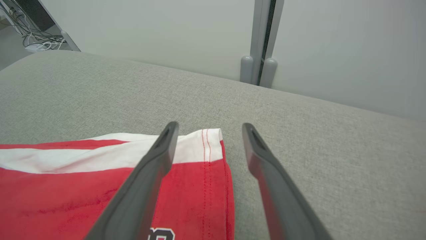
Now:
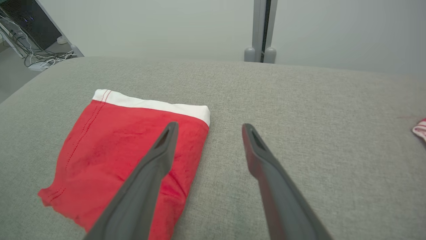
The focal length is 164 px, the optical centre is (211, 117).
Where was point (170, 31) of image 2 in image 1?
[160, 27]
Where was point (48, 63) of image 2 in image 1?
[44, 45]
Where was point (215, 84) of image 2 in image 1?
[178, 114]
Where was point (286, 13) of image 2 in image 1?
[292, 22]
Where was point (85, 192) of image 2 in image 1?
out of view
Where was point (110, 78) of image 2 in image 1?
[64, 86]
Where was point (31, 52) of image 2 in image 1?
[30, 32]
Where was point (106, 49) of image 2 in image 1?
[95, 39]
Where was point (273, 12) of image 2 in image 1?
[276, 18]
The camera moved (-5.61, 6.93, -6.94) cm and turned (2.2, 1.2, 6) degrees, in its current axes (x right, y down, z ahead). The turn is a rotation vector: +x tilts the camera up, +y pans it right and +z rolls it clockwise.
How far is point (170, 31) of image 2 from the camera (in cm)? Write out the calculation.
Match in image 1: (160, 27)
Lens distortion: small
Corrected for the turn = (160, 27) rotated by (-2.2, -1.2, -6) degrees = (149, 40)
Disparity in x = 149 − 170 = -21 px
Pixels from centre = 149 − 211 = -62 px
Depth = (focal length × move right − pixels from centre × move ahead) ÷ disparity = (164 × (-5.61) − (-62) × (-6.94)) ÷ (-21) = (-920.04 − 430.28) ÷ (-21) = -1350.32 ÷ (-21) = 64.3 cm
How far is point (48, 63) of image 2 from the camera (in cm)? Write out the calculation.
Match in image 1: (44, 45)
Lens distortion: too large to triangulate
Depth by eye ≈ 131.0 cm
